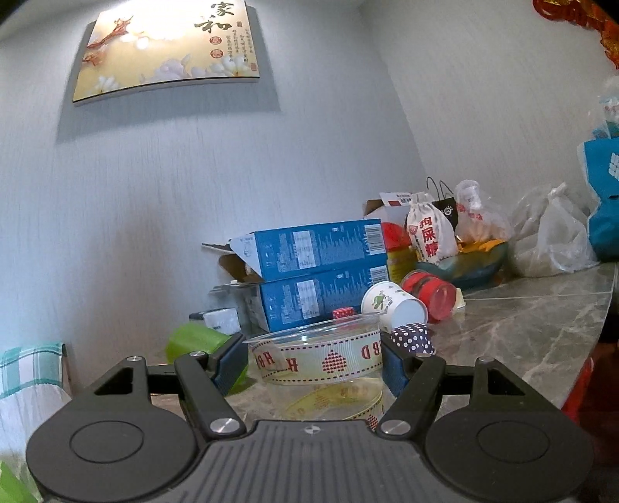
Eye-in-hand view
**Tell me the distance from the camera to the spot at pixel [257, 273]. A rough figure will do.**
Around 22 inches

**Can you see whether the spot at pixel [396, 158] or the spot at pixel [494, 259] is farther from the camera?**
The spot at pixel [396, 158]

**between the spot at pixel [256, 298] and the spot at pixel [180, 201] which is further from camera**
The spot at pixel [180, 201]

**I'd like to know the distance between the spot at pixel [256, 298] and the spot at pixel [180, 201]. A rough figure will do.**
Around 15 inches

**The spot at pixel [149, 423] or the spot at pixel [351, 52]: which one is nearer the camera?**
The spot at pixel [149, 423]

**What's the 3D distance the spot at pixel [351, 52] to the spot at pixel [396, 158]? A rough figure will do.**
Around 24 inches

